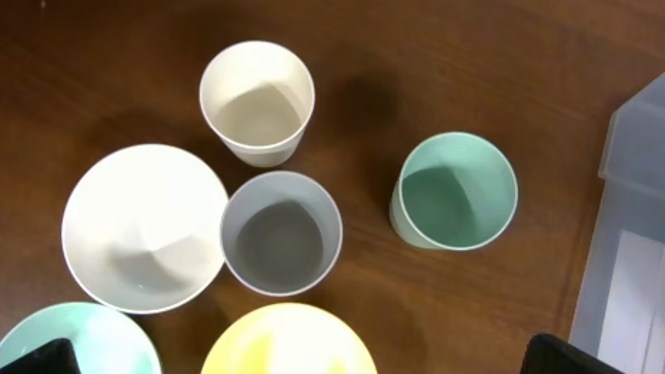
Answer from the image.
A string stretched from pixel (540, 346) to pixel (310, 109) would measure 0.241 m.
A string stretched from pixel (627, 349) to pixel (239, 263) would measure 0.308 m.
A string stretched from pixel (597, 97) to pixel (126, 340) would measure 0.441 m.
